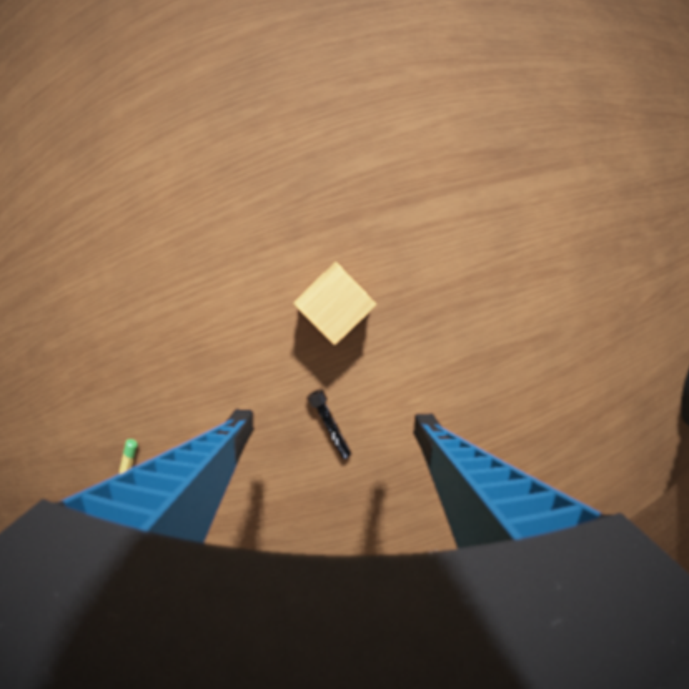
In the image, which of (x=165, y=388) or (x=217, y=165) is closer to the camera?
(x=217, y=165)

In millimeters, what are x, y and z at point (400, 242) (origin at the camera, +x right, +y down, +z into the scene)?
(35, -64, 215)

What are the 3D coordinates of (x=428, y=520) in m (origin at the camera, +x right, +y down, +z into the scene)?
(0.067, 0.140, 0.254)

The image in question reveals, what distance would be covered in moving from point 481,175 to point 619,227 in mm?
132

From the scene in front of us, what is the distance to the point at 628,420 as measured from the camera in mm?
246

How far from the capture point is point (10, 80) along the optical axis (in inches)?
6.67

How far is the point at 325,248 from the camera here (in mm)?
215

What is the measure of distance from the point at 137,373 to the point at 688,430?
1.757ft

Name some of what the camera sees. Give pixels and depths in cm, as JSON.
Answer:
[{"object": "cube", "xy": [335, 303], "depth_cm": 19.0}, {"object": "bolt", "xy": [328, 421], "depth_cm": 22.6}]

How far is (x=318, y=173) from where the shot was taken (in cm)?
20.6

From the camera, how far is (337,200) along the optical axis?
0.687 ft

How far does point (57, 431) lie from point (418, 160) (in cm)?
36.3

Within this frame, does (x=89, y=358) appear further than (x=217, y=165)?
Yes

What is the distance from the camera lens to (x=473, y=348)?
0.751 feet

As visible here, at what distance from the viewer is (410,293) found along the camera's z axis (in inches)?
8.71

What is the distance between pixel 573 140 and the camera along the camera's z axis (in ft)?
0.662

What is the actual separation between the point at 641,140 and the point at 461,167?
19.9 centimetres
